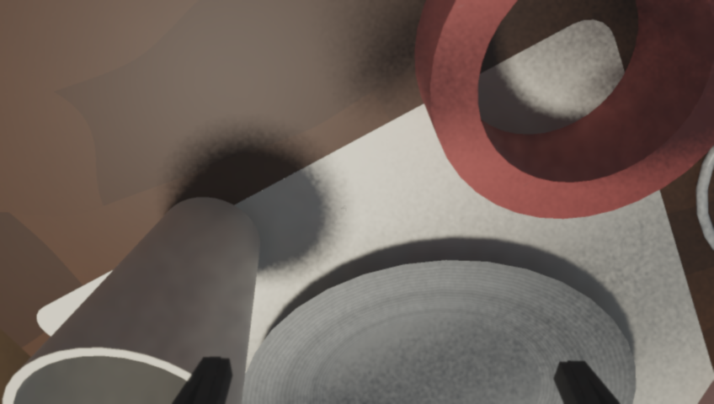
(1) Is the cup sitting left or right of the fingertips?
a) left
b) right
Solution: a)
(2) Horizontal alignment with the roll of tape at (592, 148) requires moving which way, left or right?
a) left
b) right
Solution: b)
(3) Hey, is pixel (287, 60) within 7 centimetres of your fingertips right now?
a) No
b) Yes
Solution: a)
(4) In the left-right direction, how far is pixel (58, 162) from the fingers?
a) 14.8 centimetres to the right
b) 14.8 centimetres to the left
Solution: b)
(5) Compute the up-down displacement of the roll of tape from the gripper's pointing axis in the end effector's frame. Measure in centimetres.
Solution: 1.0 centimetres up.
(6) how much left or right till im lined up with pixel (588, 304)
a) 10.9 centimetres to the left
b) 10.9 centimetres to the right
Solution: b)
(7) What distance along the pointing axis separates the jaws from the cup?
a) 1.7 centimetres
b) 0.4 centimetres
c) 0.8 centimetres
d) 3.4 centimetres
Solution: d)
